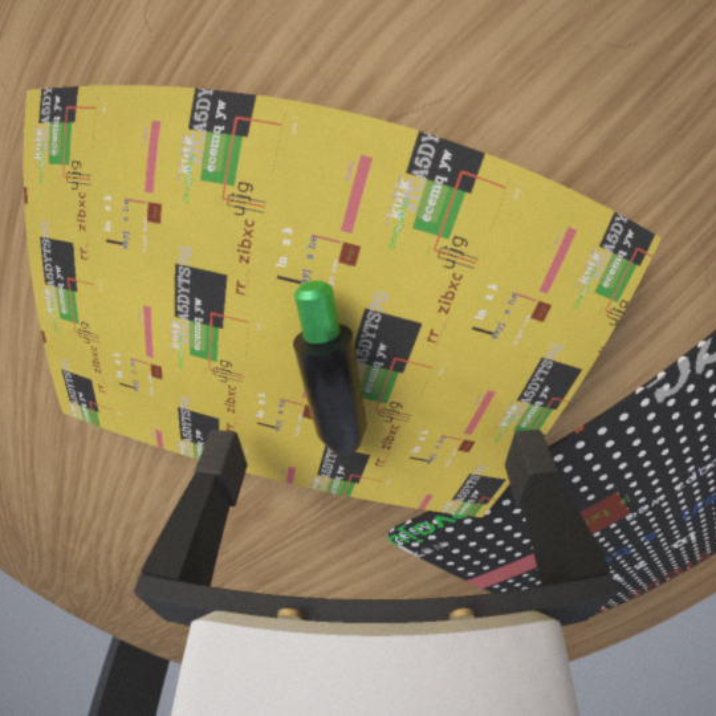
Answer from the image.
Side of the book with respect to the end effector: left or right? left
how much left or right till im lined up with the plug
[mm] left: 11 mm
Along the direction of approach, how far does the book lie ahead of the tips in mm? 8 mm
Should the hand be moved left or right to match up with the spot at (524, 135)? right
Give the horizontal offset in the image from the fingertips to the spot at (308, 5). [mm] left: 17 mm
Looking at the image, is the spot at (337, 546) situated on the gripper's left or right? left
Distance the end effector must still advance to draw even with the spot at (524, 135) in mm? 20 mm
